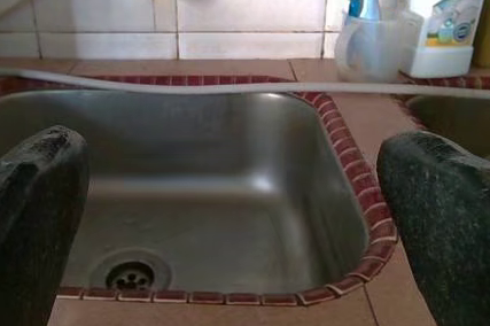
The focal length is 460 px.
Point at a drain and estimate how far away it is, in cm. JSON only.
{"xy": [132, 274], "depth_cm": 48.1}
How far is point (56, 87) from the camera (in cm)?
54.5
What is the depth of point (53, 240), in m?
0.079
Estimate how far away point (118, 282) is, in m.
0.474
